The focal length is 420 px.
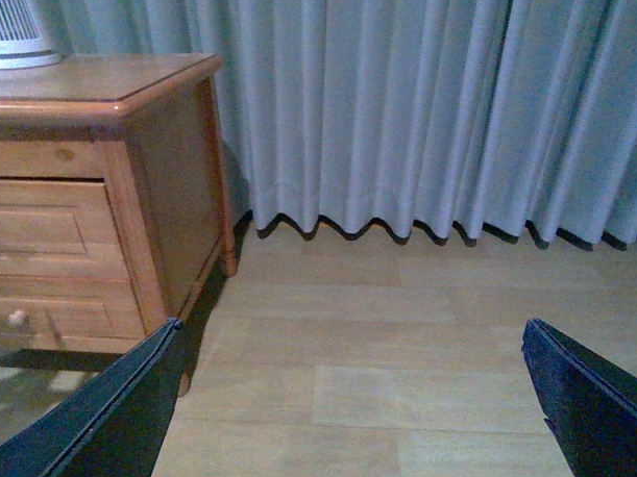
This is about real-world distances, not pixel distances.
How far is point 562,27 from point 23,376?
1.286 metres

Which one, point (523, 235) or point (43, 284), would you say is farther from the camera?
point (523, 235)

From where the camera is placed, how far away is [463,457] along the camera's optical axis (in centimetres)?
63.0

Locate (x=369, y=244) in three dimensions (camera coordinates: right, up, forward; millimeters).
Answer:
(142, -16, 1159)

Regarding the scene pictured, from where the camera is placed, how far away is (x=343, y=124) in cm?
100.7

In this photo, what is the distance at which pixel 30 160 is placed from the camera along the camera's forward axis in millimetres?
491

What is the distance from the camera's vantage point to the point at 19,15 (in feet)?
2.212

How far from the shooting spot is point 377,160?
3.483 feet

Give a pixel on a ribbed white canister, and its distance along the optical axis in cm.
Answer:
[10,29], 67.6 cm

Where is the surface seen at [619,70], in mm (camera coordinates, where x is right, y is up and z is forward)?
(658, 368, 902)

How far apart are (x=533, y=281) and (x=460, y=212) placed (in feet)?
0.844

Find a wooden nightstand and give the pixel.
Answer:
(167, 174)

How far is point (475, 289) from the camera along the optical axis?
100.3cm

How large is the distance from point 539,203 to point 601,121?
0.852ft

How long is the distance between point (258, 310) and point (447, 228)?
551 mm

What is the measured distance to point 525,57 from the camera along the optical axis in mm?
928

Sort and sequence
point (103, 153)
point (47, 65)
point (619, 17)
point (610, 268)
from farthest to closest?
point (610, 268), point (619, 17), point (47, 65), point (103, 153)

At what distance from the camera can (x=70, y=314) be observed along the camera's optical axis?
603mm

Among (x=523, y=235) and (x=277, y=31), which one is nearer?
(x=277, y=31)
